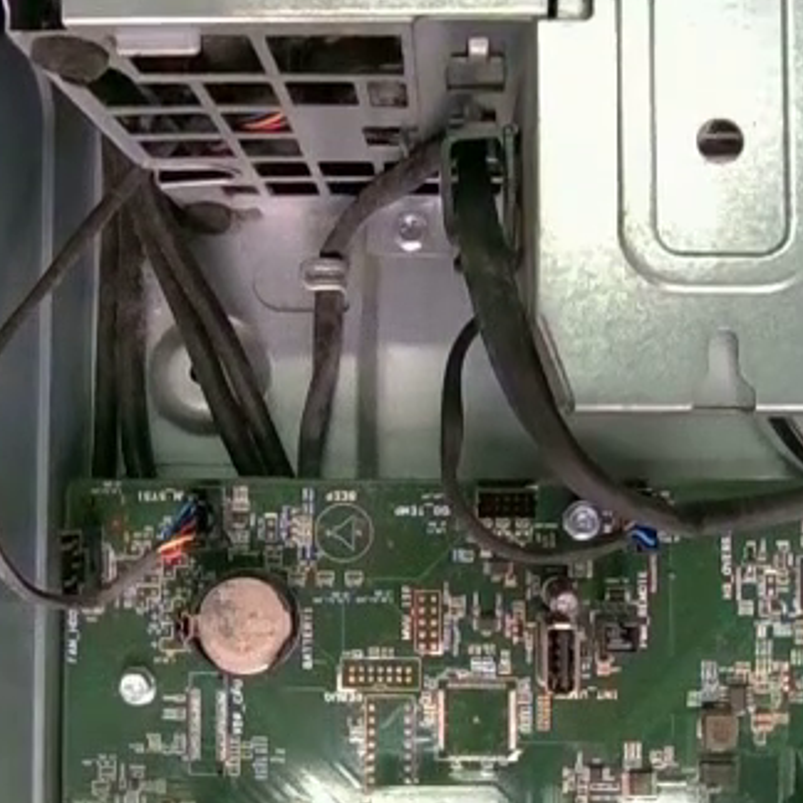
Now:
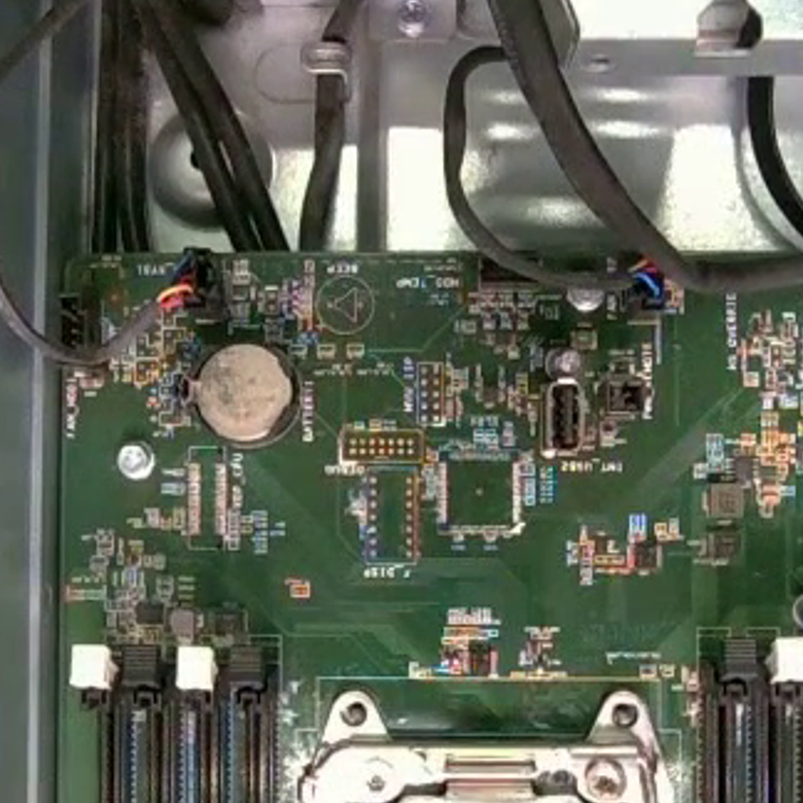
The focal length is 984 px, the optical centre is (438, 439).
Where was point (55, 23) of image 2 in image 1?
[55, 278]
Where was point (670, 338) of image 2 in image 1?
[665, 566]
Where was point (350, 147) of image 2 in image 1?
[349, 357]
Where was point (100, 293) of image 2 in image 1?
[101, 520]
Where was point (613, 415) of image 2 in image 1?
[609, 648]
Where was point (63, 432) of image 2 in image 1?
[64, 657]
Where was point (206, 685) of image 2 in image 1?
out of view
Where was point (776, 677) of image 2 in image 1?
out of view
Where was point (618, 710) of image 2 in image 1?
out of view
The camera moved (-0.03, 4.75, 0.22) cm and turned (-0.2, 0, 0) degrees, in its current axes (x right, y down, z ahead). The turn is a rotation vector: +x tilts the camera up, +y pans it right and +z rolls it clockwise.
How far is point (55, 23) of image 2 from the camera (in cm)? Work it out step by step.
Same point in image 1: (55, 278)
Lens distortion: small
Corrected for the turn = (55, 278) rotated by (0.2, 0, 0) degrees = (55, 274)
Shift in y = 274 − 23 = 251 px
Pixels from centre = 274 − 439 = -165 px
Depth = (focal length × move down − pixels from centre × move ahead) / shift = (984 × 4.75 − (-165) × 0.22) / 251 = (4674 − (-36.3)) / 251 = 4710.3 / 251 = 18.8 cm
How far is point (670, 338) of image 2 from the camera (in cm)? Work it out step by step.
Same point in image 1: (665, 566)
Lens distortion: small
Corrected for the turn = (665, 566) rotated by (0.2, 0, 0) degrees = (665, 563)
Shift in y = 563 − 338 = 225 px
Pixels from centre = 563 − 439 = 124 px
Depth = (focal length × move down − pixels from centre × move ahead) / shift = (984 × 4.75 − 124 × 0.22) / 225 = (4674 − 27.28) / 225 = 4646.72 / 225 = 20.7 cm
